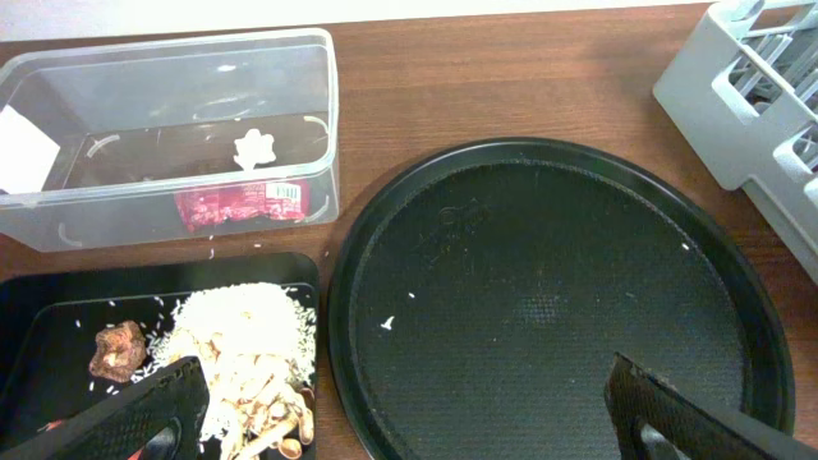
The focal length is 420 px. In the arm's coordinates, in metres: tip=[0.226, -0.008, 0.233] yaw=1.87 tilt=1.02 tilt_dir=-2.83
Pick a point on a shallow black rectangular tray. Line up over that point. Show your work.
Shallow black rectangular tray: at (46, 300)
Spot straight below the gripper: (414, 455)
Gap right in the picture: about -0.321 m
Gap up in the picture: about 0.118 m
Picture right, in the arm's axes = (cos(yaw), sin(yaw)) = (cos(1.87), sin(1.87)) = (-0.295, 0.956)
Picture up, in the arm's axes = (-sin(yaw), cos(yaw)) = (-0.956, -0.295)
Move = gap right * picture right + gap up * picture up = -0.321 * (-0.295, 0.956) + 0.118 * (-0.956, -0.295) = (-0.018, -0.342) m
Target = tip + move = (0.226, -0.008) + (-0.018, -0.342) = (0.208, -0.350) m
Distance to move = sqrt((-0.018)^2 + (-0.342)^2) = 0.342 m
Already lined up (within 0.02 m)? 0.342 >= 0.02, so no
